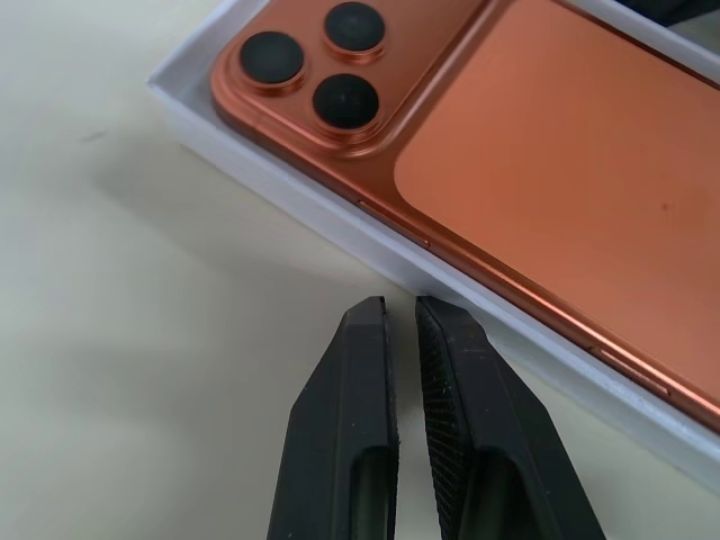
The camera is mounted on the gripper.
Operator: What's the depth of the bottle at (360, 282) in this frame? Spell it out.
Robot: not visible
